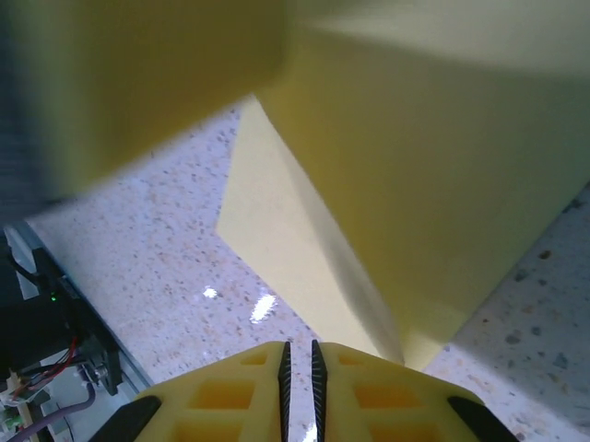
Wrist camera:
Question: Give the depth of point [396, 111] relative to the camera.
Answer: It's roughly 9.0cm from the lens.

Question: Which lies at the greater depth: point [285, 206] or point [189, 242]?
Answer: I think point [189, 242].

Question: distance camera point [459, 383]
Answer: Close to 9.8cm.

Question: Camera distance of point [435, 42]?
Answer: Depth: 8.0cm.

